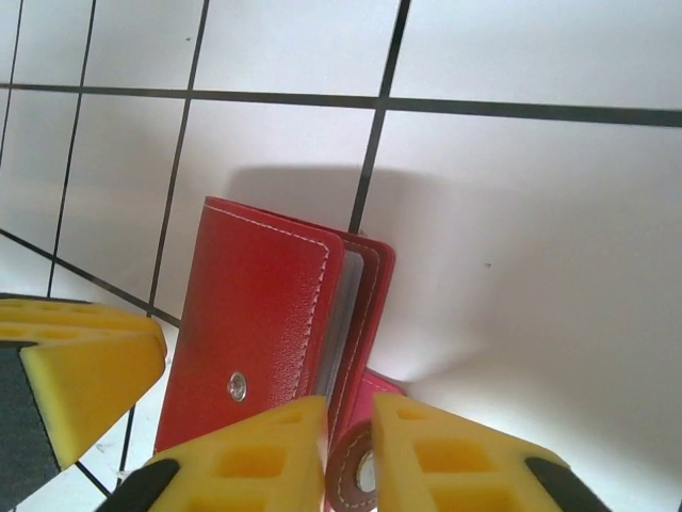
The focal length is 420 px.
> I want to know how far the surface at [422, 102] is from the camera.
128 mm
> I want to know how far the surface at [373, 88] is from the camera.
137 mm
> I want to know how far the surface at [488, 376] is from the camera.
115 mm
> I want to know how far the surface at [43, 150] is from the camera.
263 mm
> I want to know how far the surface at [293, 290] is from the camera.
112 mm
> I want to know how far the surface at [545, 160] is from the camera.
109 mm
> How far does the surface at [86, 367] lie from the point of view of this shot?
117 mm
